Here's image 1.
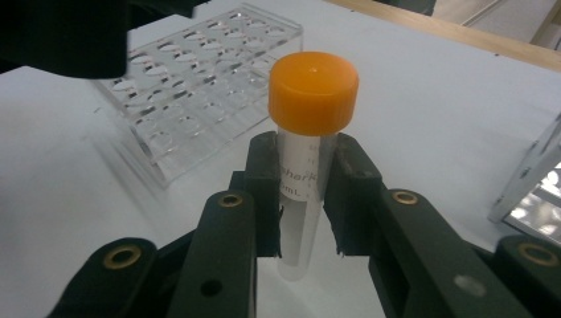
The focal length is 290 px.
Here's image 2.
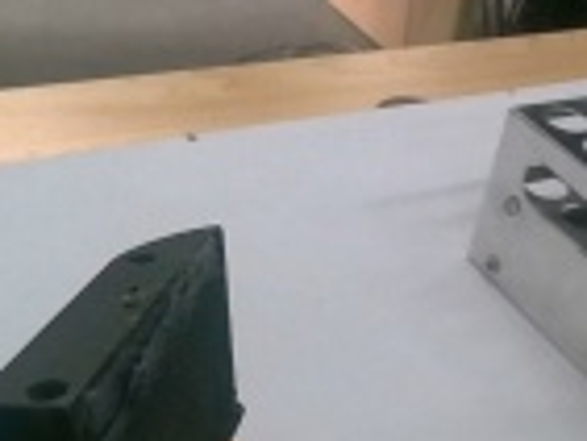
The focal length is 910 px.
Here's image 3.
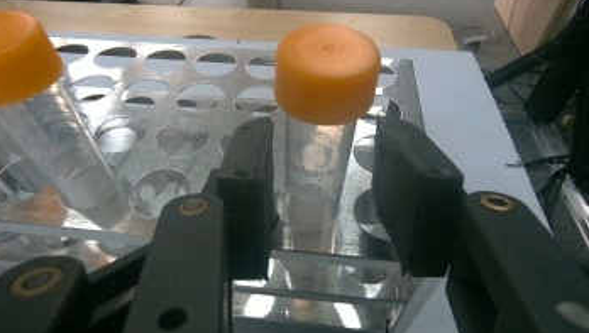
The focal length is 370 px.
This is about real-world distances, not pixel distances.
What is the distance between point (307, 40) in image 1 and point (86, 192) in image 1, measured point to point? Straight line: 29.5 centimetres.
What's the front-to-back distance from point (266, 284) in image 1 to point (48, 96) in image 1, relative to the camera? It's 13.8 centimetres farther away.
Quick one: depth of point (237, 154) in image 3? Its depth is about 8.3 centimetres.
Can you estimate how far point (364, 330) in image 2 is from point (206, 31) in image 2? My estimate is 195.2 centimetres.
